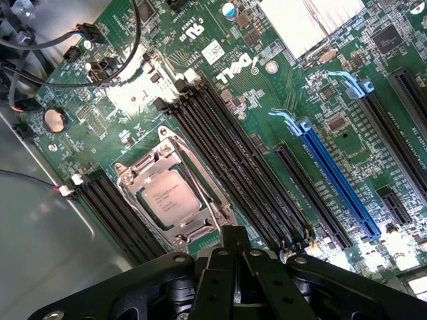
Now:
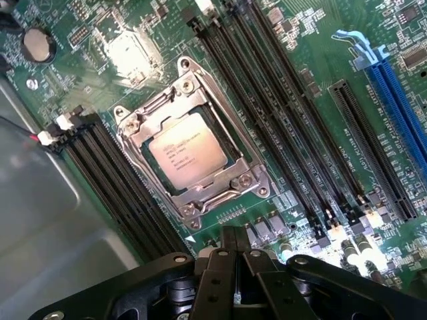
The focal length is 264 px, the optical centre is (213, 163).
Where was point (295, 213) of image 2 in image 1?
[259, 242]
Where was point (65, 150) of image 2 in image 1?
[80, 196]
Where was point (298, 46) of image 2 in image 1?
[247, 116]
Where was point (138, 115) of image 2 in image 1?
[132, 171]
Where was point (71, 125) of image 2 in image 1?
[83, 181]
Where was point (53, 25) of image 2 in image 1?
[64, 104]
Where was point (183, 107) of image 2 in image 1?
[164, 165]
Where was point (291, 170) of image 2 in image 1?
[252, 209]
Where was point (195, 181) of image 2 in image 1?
[179, 219]
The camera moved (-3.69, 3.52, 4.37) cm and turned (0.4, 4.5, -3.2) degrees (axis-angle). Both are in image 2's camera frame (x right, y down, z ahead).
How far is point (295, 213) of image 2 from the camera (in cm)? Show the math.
In image 1: (259, 242)
Lens distortion: small
Corrected for the turn = (259, 242) rotated by (-0.4, -4.5, 3.2) degrees = (233, 245)
Shift in x = 233 - 295 = -62 px
Pixels from centre = 233 - 213 = 20 px
Depth = (focal length * move right - pixels from centre * move ahead) / shift = (264 * (-3.69) - 20 * 4.37) / (-62) = (-974.16 - 87.4) / (-62) = -1061.56 / (-62) = 17.1 cm
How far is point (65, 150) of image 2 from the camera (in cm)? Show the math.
In image 1: (80, 196)
Lens distortion: small
Corrected for the turn = (80, 196) rotated by (-0.4, -4.5, 3.2) degrees = (51, 191)
Shift in y = 191 - 150 = 41 px
Pixels from centre = 191 - 163 = 28 px
Depth = (focal length * move down - pixels from centre * move ahead) / shift = (264 * 3.52 - 28 * 4.37) / 41 = (929.28 - 122.36) / 41 = 806.92 / 41 = 19.7 cm
